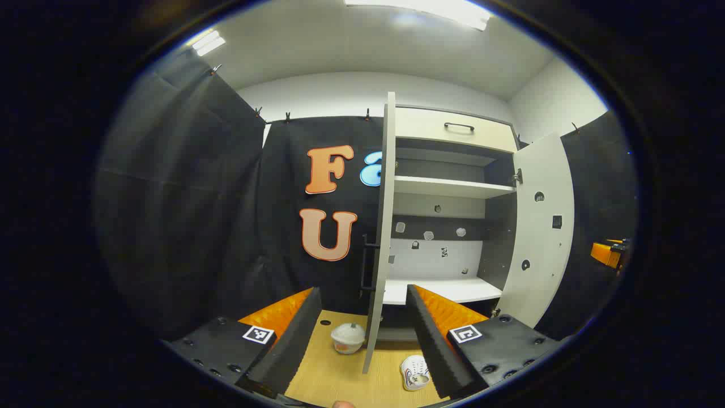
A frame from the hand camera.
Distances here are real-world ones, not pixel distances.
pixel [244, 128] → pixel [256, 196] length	48 cm
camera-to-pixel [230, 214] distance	73 cm
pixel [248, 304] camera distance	68 cm
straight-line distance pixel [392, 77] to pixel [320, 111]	102 cm
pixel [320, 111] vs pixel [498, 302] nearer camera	pixel [498, 302]
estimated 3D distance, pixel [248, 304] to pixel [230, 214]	54 cm
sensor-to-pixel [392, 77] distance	147 cm
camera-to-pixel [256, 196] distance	94 cm
